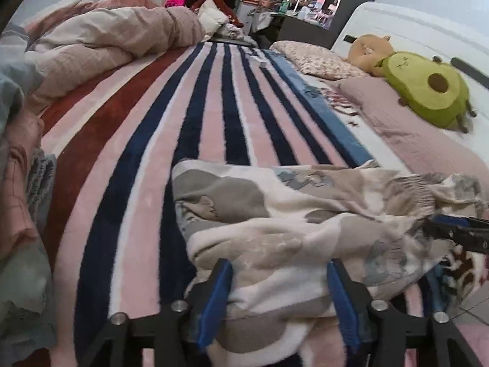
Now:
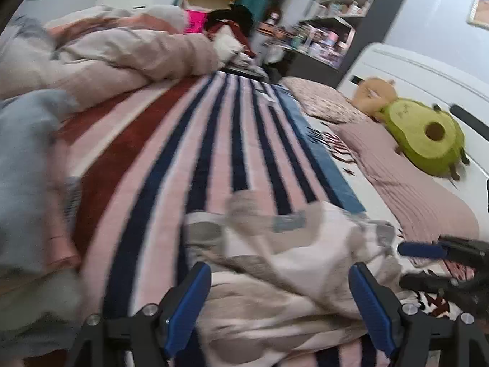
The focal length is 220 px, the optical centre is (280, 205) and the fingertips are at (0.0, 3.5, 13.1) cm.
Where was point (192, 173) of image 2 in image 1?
[182, 131]
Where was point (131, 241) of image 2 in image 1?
[112, 210]
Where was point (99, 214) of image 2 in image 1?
[78, 187]
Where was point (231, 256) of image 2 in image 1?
[228, 212]
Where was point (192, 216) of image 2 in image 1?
[179, 167]
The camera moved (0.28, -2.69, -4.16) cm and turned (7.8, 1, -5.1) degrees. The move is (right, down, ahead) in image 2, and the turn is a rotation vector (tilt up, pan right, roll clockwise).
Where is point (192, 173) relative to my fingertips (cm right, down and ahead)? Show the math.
Match in image 1: (182, 131)
Lens distortion: too large to triangulate
Estimated depth ≈ 32.7 cm
Right of the camera ≈ -13.9 cm
Down from the camera ≈ -5.1 cm
Offset = (right, down, depth) - fingertips = (-13.9, -5.1, 32.7) - (0.0, 3.5, 13.1) = (-13.9, -8.6, 19.6) cm
Between the fingers? no
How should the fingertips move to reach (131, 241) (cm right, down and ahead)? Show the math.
Match in image 1: (112, 210)
Lens distortion: too large to triangulate
Estimated depth ≈ 19.7 cm
Right of the camera ≈ -16.2 cm
Down from the camera ≈ 3.9 cm
Offset = (right, down, depth) - fingertips = (-16.2, 3.9, 19.7) - (0.0, 3.5, 13.1) = (-16.2, 0.4, 6.6) cm
Between the fingers? no
